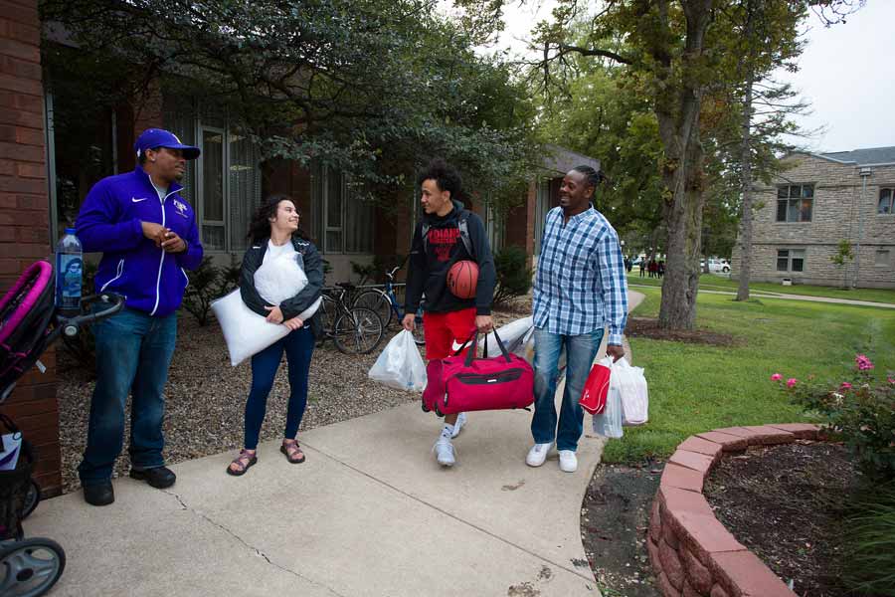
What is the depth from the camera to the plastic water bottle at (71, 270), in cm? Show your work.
Edge pixels: (69, 227), (69, 313)
Actual size across the view ≈ 35.9 cm
Size in pixels = 313 - 227 = 86 px
Focal length ≈ 580 px
Depth = focal length × actual size / size in pixels = 580 × 35.9 / 86 = 242.1 cm
